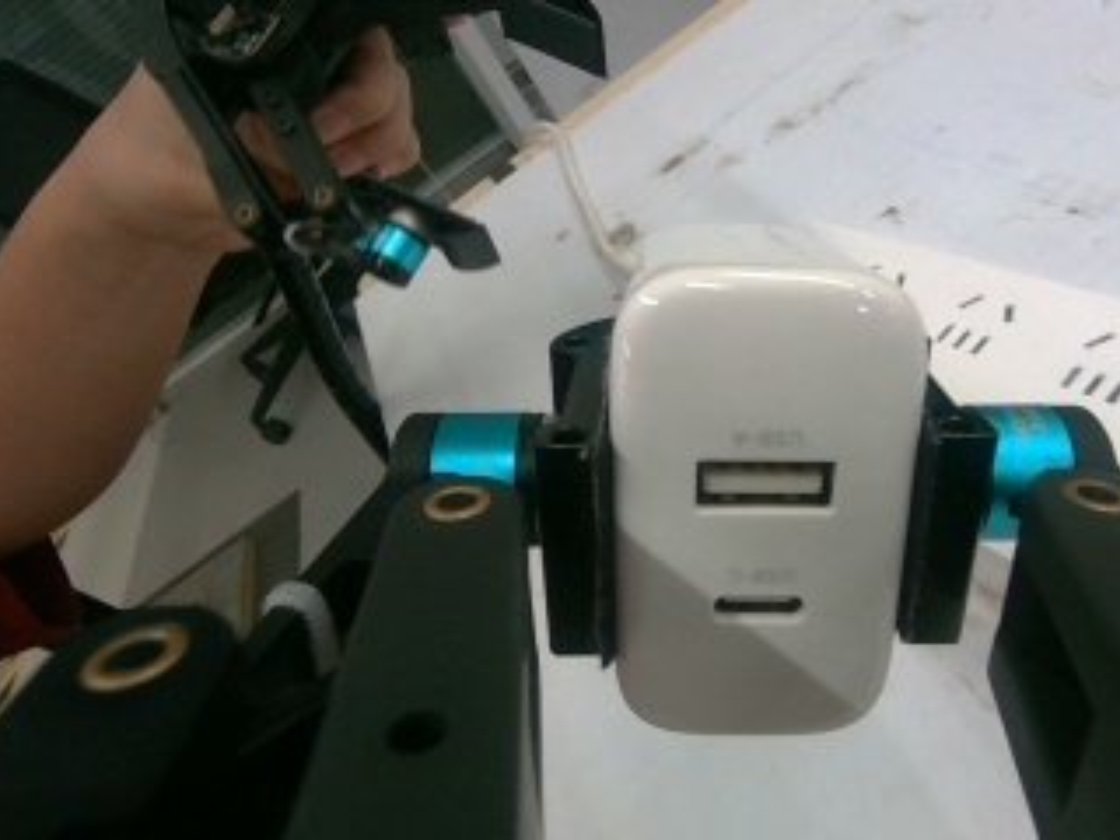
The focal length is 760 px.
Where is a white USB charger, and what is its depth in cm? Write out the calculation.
Position in the image: (754, 509)
Edge pixels: (617, 498), (908, 498)
Apparent span = 908 - 617 = 291 px
Actual span ≈ 3.4 cm
Depth = focal length × actual span / apparent span = 760 × 3.4 / 291 = 8.9 cm
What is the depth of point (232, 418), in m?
2.225
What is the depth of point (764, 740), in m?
0.216
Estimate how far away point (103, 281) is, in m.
0.305
